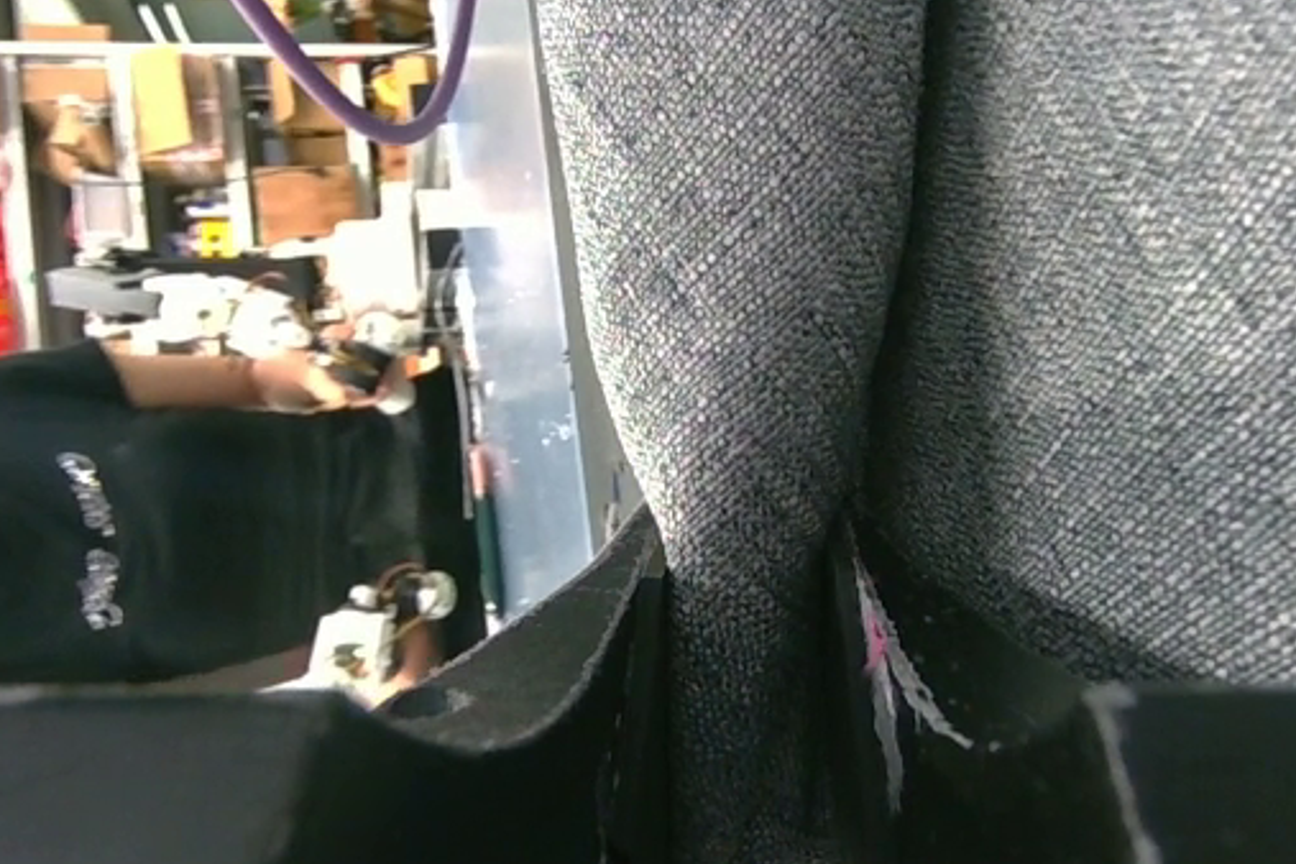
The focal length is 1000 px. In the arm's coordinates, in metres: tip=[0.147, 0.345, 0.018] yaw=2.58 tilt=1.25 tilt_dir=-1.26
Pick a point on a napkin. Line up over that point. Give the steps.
Napkin: at (1184, 218)
Where the gripper would land: (832, 501)
Offset right in the image ≈ 0.066 m
Offset up in the image ≈ 0.047 m
Image right, in the arm's axes = (cos(yaw), sin(yaw)) = (cos(2.58), sin(2.58)) = (-0.846, 0.533)
Image up, in the arm's axes = (-sin(yaw), cos(yaw)) = (-0.533, -0.846)
Move = offset right × image right + offset up × image up = 0.066 × (-0.846, 0.533) + 0.047 × (-0.533, -0.846) = (-0.081, -0.005) m
New position = tip + move = (0.147, 0.345) + (-0.081, -0.005) = (0.066, 0.340) m
Distance to move = √((-0.081)² + (-0.005)²) = 0.081 m
Lined up already (within 0.02 m)? 0.081 ≥ 0.02, so no
